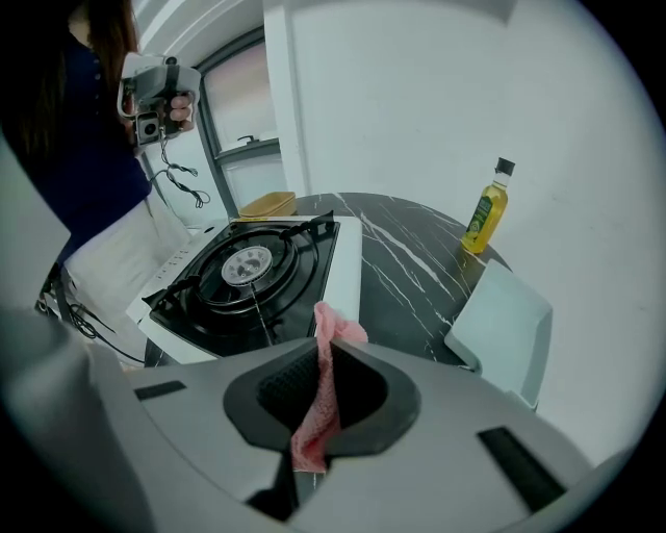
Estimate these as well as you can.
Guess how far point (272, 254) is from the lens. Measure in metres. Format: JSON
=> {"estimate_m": 0.197}
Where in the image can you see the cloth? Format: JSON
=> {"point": [336, 331]}
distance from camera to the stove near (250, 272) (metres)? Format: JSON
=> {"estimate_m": 0.184}
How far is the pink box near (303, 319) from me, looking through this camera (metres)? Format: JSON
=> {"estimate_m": null}
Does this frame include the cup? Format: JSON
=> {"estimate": false}
